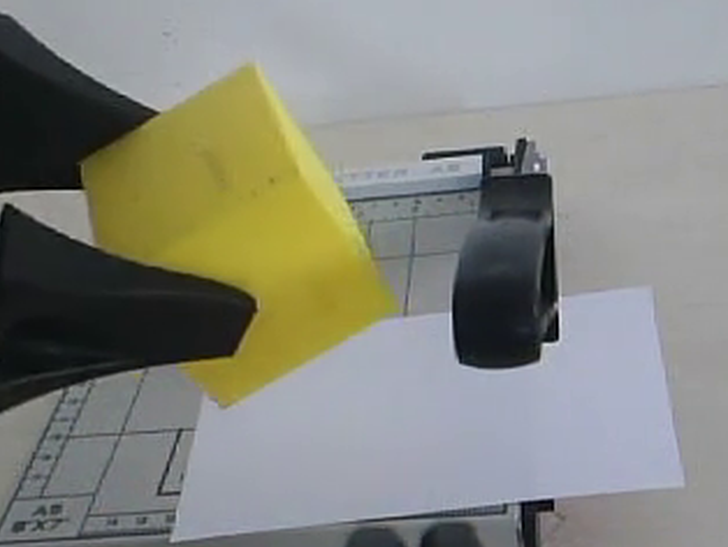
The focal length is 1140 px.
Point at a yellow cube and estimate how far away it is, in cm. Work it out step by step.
Position in the image: (219, 188)
Edge pixels: (161, 114), (301, 362)
Size in pixels = sqrt((301 - 161)^2 + (362 - 114)^2) = 285 px
Physical size: about 7.6 cm
Depth = focal length * physical size / size in pixels = 1140 * 7.6 / 285 = 30.4 cm
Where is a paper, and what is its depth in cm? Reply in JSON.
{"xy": [383, 429], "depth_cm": 39.2}
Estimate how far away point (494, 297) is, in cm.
22.9
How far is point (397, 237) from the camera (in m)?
0.493
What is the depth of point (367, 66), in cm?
65.4
